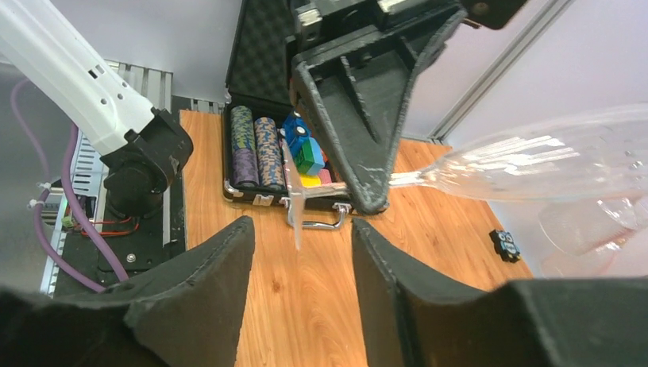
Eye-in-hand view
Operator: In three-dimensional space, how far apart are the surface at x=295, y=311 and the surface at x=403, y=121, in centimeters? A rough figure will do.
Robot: 36 centimeters
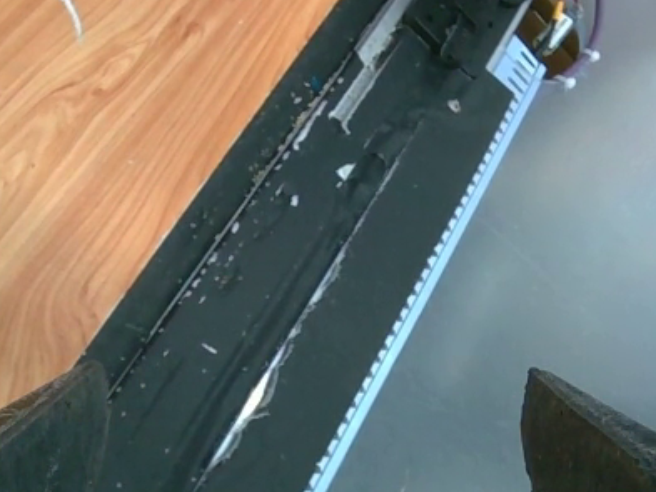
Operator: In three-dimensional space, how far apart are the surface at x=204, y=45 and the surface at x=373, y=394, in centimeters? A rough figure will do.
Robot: 23 centimeters
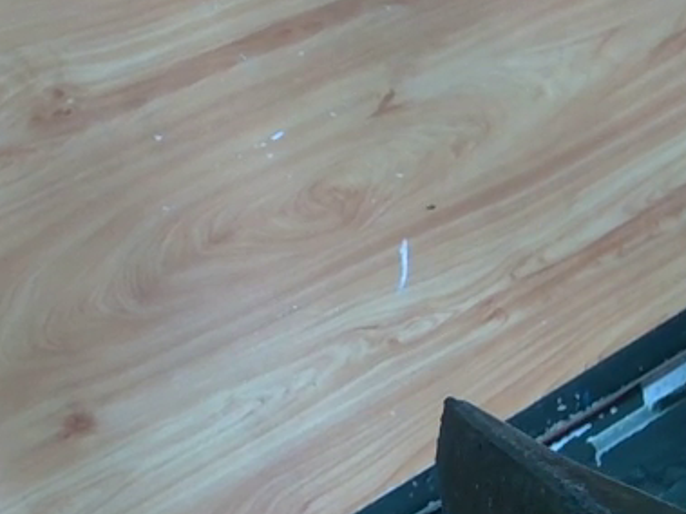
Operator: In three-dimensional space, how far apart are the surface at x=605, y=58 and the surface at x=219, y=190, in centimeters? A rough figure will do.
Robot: 29 centimeters
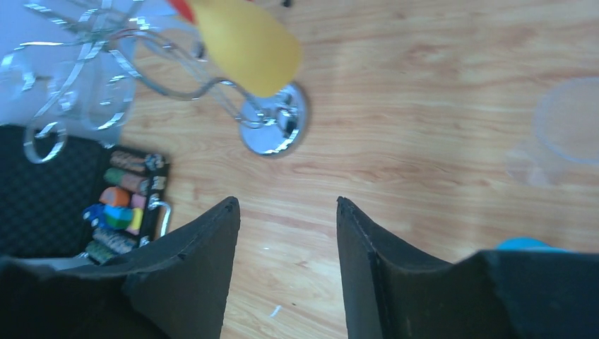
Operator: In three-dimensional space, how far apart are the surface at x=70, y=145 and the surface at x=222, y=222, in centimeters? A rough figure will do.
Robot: 80 centimeters
